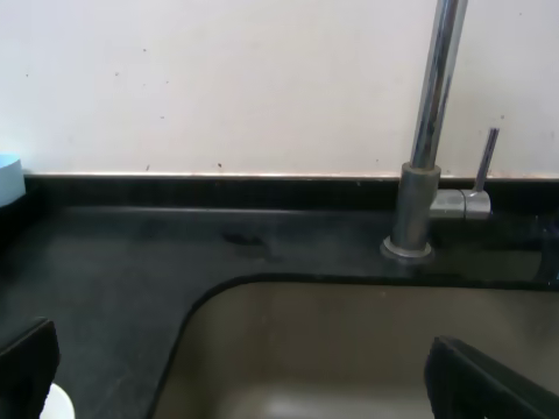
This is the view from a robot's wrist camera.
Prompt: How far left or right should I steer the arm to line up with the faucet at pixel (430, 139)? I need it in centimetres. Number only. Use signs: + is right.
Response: +17.2

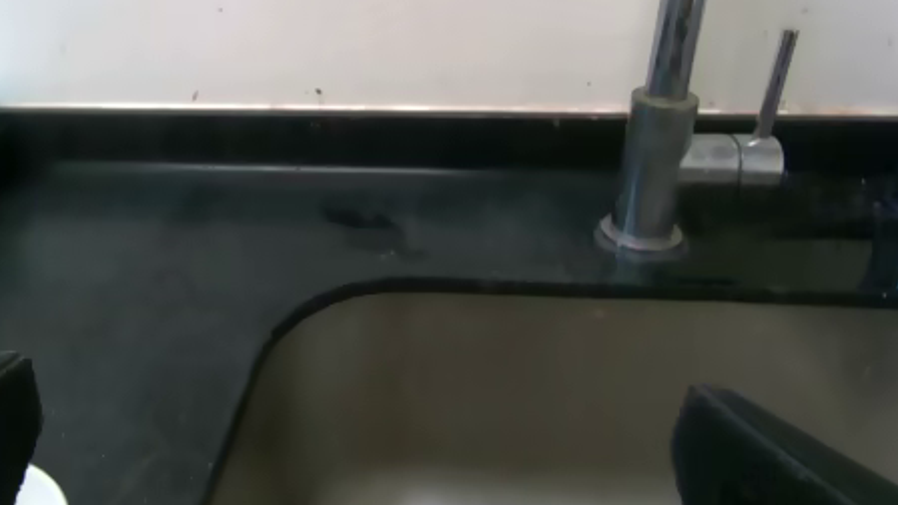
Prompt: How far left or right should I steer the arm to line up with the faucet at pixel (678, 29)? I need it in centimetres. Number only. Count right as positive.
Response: +17.0

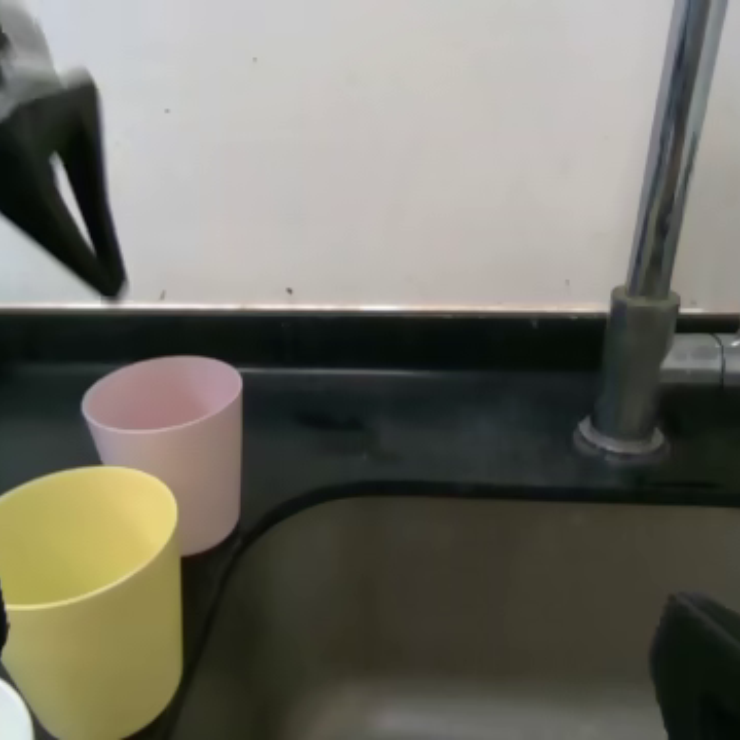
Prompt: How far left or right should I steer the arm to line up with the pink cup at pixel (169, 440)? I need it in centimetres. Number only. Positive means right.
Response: -8.5

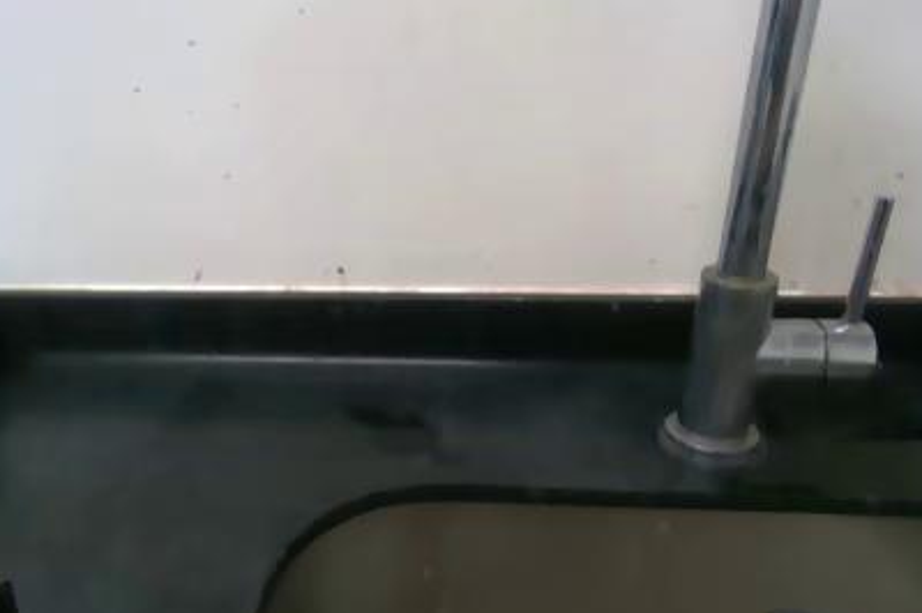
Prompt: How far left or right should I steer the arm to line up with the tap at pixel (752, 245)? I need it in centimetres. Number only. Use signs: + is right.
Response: +17.3

